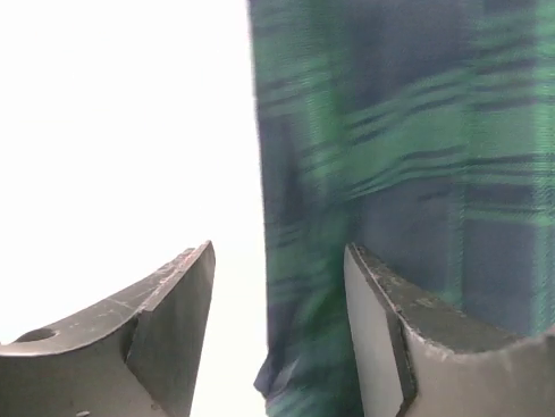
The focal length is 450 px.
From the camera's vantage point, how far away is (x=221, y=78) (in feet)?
0.649

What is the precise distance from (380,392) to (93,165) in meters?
0.191

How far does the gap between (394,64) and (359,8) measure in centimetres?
2.1

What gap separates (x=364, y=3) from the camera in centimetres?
13.8

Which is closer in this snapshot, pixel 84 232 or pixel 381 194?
pixel 381 194

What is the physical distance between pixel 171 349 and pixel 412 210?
0.093 metres

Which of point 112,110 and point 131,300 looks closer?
point 131,300

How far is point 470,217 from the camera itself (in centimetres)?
14.9

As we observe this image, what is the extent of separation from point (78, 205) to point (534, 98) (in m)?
0.216

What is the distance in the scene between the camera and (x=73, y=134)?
8.78 inches

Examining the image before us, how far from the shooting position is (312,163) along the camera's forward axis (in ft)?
0.468

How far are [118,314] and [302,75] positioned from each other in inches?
3.49

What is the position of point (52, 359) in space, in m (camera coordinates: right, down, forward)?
(-0.026, 0.017, 0.052)

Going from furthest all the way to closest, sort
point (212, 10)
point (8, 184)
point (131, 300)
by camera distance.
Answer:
point (8, 184) → point (212, 10) → point (131, 300)

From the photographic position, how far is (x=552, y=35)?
0.126 metres

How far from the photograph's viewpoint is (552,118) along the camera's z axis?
0.131m

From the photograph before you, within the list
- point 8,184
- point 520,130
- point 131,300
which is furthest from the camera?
point 8,184

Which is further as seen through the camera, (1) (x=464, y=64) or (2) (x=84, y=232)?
(2) (x=84, y=232)

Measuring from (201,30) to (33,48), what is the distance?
83 mm

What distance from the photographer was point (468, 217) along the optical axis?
0.150 metres

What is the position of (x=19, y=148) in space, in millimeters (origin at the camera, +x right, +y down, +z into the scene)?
(-133, -31, 233)

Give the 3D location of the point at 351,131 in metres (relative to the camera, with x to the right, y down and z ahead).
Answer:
(0.024, -0.025, 0.145)

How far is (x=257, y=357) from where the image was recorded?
256 millimetres
